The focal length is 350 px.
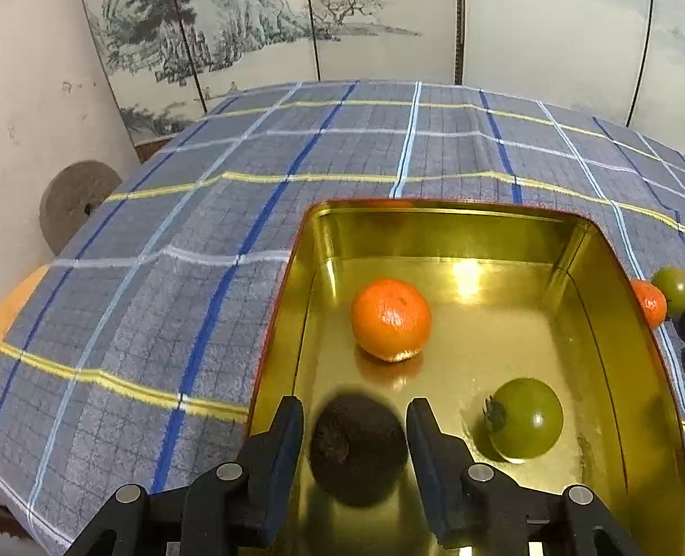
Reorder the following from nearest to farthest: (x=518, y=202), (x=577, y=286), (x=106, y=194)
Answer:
(x=577, y=286) < (x=518, y=202) < (x=106, y=194)

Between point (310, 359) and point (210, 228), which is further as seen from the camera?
point (210, 228)

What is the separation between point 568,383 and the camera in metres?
0.153

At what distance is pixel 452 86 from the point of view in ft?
1.620

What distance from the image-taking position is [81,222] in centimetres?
115.7

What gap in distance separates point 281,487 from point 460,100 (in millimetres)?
523

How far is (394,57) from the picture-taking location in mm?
823

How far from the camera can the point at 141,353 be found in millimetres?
190

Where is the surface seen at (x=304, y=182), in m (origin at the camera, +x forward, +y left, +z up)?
(0.302, 0.034, 0.087)

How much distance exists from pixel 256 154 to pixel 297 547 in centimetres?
35.8

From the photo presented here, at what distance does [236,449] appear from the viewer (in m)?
0.149

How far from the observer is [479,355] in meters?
0.172

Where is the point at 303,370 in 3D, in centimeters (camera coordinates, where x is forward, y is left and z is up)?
(17.4, 2.1, -4.8)

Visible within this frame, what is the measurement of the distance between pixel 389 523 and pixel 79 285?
312 millimetres

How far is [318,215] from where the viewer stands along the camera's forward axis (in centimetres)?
19.0

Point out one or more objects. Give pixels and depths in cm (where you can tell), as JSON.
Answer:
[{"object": "green tomato", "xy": [525, 425], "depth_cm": 11.4}, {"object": "mandarin", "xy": [391, 319], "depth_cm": 15.5}, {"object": "gold tin tray", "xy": [632, 386], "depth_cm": 12.1}, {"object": "dark wrinkled fruit", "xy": [357, 451]}, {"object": "painted folding screen", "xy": [548, 23]}]

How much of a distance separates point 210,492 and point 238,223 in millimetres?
234

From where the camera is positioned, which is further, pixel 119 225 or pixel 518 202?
pixel 119 225
